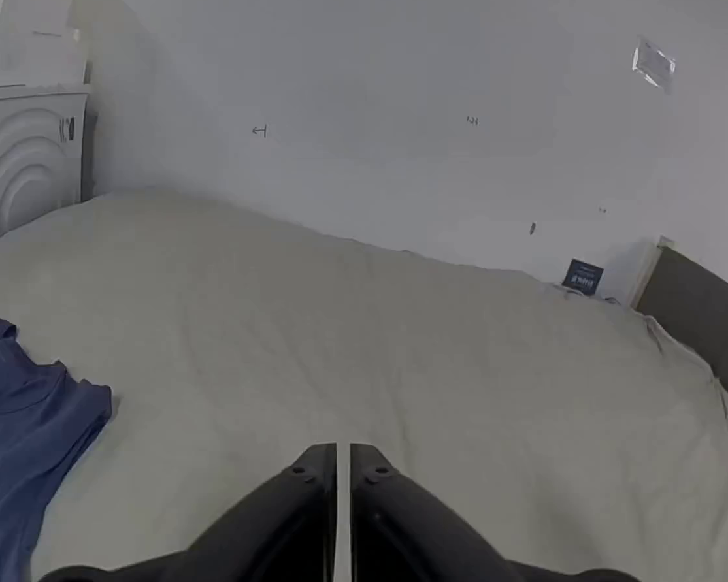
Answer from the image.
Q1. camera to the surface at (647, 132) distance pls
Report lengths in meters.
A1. Approx. 1.050 m.

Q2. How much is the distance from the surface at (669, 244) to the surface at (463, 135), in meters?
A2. Approx. 1.031 m.

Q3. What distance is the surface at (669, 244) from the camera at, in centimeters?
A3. Approx. 122.1 cm.

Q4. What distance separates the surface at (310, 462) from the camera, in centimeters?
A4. Approx. 9.7 cm.

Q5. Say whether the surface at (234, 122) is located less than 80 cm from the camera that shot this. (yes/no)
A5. No.

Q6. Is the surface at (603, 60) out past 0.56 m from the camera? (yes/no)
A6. Yes.

